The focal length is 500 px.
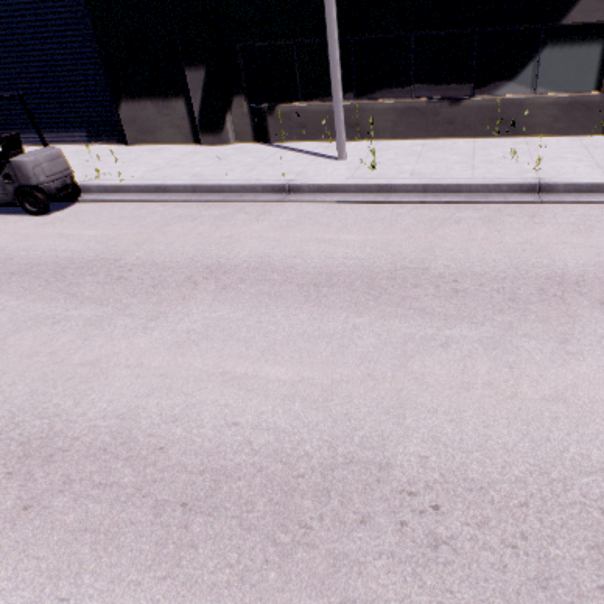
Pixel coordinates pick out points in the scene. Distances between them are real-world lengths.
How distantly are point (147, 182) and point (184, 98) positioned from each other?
4.17m

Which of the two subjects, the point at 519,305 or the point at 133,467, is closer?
the point at 133,467

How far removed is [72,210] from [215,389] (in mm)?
7857

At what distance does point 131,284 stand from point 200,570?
5.12 m

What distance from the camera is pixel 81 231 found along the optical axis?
10.2m

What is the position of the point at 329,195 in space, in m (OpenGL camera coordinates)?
(0.61, 2.15, -10.34)

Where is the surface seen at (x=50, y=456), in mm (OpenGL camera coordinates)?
(-2204, -1397, -4672)

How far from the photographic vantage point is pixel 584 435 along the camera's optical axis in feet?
12.9

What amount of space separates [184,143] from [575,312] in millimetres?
12613

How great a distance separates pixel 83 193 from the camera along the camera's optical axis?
40.3 ft

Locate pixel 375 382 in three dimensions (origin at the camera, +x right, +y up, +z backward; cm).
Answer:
(77, -82, -496)

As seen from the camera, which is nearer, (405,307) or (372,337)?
(372,337)

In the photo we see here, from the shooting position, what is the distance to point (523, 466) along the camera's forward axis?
3754mm

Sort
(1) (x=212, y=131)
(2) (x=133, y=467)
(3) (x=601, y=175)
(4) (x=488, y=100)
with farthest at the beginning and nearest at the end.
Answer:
(1) (x=212, y=131) > (4) (x=488, y=100) > (3) (x=601, y=175) > (2) (x=133, y=467)

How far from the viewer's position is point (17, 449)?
190 inches

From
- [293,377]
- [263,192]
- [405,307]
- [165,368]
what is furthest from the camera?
[263,192]

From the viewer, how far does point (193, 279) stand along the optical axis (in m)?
7.65

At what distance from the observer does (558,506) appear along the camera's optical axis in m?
3.38

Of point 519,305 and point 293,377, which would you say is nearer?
point 293,377

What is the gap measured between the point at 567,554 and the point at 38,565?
3.69 m

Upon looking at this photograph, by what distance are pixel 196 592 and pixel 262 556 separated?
0.46 m

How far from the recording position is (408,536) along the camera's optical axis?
3.38 meters

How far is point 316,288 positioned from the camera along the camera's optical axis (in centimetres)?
692
